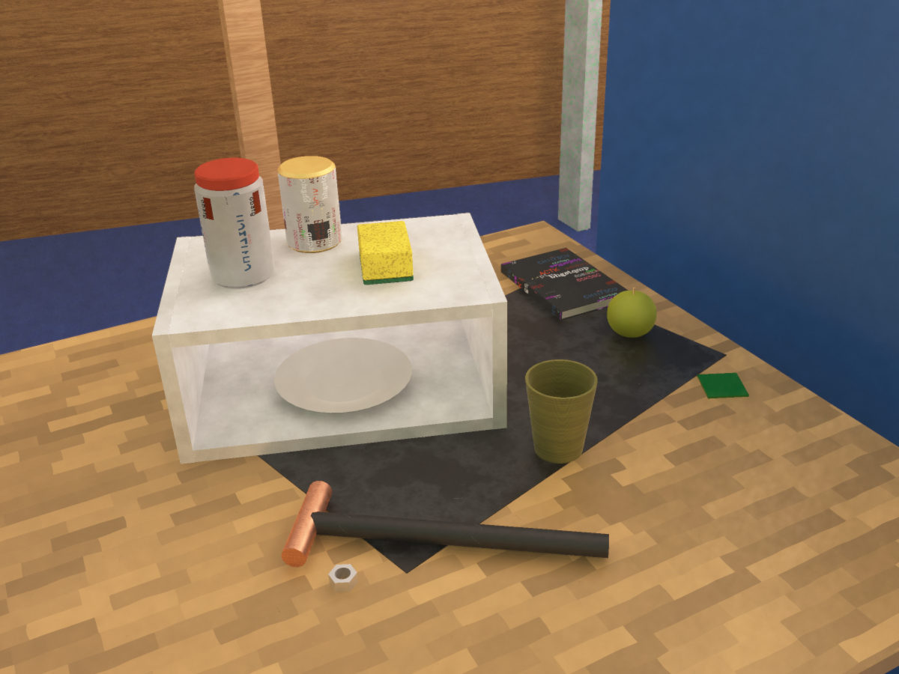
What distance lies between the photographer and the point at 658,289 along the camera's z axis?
1704 millimetres

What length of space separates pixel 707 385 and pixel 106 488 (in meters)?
0.779

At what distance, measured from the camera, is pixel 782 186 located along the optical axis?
1.367m

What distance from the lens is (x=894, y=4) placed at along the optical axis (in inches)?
44.42

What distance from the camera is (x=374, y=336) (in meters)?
1.354

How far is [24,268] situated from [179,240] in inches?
111.83

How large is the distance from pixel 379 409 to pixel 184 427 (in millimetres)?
243

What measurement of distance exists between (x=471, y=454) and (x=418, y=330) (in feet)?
0.931

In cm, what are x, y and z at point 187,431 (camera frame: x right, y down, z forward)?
(-31.5, 11.4, 111.5)

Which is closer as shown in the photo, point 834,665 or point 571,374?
point 834,665

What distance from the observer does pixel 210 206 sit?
3.541 ft

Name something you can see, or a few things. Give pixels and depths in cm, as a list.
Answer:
- plate [343, 375]: 125.8 cm
- book [562, 282]: 148.9 cm

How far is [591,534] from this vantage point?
974 mm

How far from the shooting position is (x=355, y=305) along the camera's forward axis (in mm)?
1091

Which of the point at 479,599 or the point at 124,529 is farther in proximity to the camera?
the point at 124,529

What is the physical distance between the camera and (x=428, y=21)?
13.053 ft

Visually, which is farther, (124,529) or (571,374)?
(571,374)

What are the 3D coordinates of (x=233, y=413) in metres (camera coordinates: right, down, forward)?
(-0.279, 0.098, 1.196)
